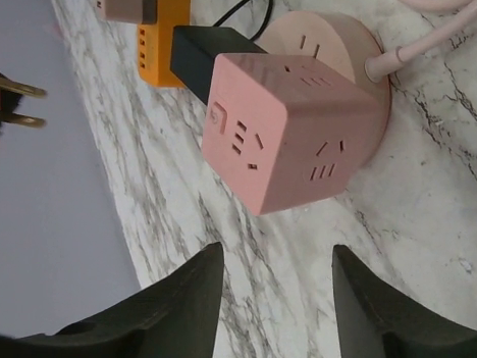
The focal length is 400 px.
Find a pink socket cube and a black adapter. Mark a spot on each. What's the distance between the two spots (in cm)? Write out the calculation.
Pink socket cube: at (290, 130), depth ≈ 16.4 cm
Black adapter: at (198, 45), depth ≈ 22.9 cm
Difference in the image plane ≈ 8.2 cm
Depth difference = 22.9 - 16.4 = 6.5 cm
Distance = sqrt(difference in the image plane^2 + depth difference^2) = sqrt(8.2^2 + 6.5^2) = 10.5 cm
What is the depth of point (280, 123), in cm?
16.3
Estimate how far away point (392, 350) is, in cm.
6.0
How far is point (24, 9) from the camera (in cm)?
73.9
